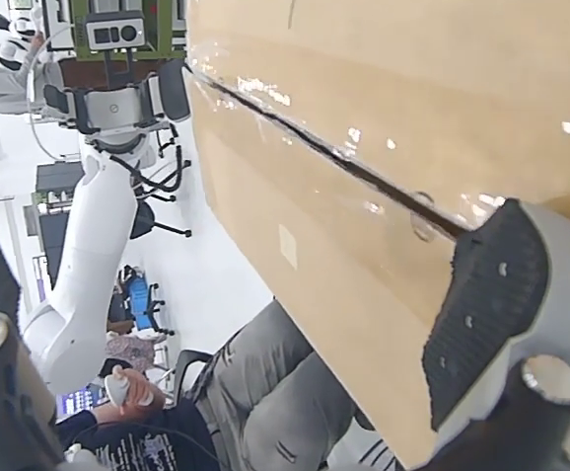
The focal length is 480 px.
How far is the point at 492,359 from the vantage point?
0.080 metres

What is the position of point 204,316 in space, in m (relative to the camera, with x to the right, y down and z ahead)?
(-0.573, 0.560, 3.254)

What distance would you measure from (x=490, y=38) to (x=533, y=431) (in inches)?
2.99

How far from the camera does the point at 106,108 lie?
0.457 m

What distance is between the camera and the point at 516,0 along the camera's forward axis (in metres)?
0.092

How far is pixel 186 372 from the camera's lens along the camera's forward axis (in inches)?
53.09

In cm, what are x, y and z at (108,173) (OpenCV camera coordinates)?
(-23.1, -7.8, 58.6)

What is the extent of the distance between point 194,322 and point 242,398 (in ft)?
8.080

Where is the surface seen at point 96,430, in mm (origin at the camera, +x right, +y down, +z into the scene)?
(-396, 406, 971)

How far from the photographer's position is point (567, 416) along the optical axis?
7.1 cm

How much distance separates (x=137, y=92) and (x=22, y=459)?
458 millimetres

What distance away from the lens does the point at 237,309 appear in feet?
8.809

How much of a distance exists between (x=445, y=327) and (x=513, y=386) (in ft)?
0.064

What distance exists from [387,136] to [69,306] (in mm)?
584

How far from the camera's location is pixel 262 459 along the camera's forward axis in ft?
3.306

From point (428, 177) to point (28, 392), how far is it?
0.344 feet

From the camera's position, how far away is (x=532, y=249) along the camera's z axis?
0.084 metres

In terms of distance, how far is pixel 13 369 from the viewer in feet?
0.249
